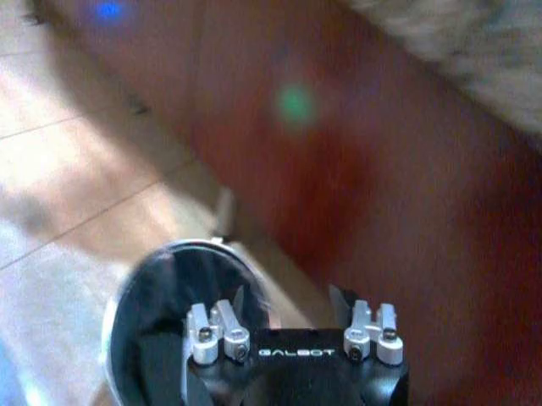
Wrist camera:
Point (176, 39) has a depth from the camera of 0.523m.
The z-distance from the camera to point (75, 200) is 0.701m.
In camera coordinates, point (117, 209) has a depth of 0.730m.
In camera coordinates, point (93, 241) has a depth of 0.666m.
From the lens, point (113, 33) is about 0.627m away.
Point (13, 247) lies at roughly 0.599m from the camera.
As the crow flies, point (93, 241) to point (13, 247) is 0.149m.
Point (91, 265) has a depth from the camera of 0.638m.
